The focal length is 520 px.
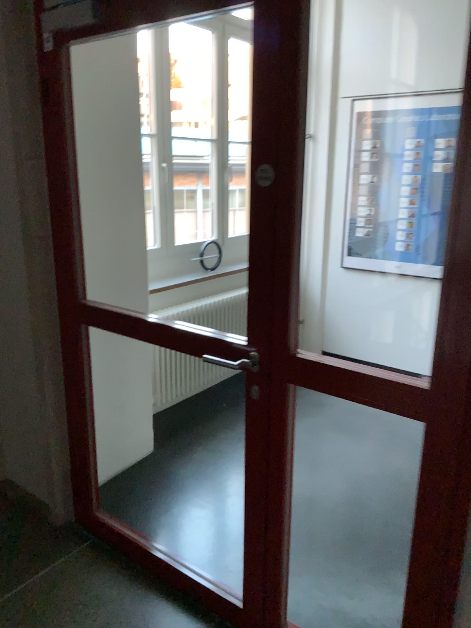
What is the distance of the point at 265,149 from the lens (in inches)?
57.2

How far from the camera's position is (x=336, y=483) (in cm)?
278

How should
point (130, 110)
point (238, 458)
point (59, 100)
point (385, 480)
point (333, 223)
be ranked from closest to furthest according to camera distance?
1. point (59, 100)
2. point (130, 110)
3. point (385, 480)
4. point (238, 458)
5. point (333, 223)

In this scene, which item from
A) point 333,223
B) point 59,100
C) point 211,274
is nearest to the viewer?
point 59,100

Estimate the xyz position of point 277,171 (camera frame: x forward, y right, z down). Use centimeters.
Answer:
(144, 12, -37)

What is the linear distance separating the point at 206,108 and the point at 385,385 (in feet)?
9.95

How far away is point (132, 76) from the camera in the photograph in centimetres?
250

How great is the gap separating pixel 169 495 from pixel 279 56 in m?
2.13

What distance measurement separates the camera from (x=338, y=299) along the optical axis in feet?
14.5

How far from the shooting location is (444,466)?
51.1 inches

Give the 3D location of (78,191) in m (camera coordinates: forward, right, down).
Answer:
(2.31, -0.69, -0.51)

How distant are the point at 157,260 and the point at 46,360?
1.39 meters

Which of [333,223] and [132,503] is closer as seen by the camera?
[132,503]

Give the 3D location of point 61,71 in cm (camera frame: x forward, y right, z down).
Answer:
(193, -64, -87)

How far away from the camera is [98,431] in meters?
2.71

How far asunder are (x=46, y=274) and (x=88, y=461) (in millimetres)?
835

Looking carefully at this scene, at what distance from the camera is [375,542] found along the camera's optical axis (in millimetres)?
2346

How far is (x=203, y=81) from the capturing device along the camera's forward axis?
3.77m

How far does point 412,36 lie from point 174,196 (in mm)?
2004

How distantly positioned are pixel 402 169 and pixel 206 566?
3.02 m

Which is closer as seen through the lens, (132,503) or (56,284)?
(56,284)

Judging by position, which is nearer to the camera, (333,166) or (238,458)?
(238,458)

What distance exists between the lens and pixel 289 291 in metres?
1.53
